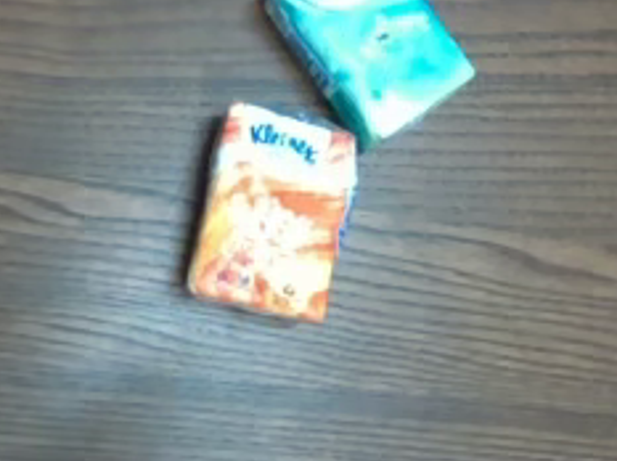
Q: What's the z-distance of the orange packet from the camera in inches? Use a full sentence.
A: The orange packet lies at roughly 12.5 inches from the camera.
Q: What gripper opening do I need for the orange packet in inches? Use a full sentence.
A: The width of the orange packet is 2.0 inches.
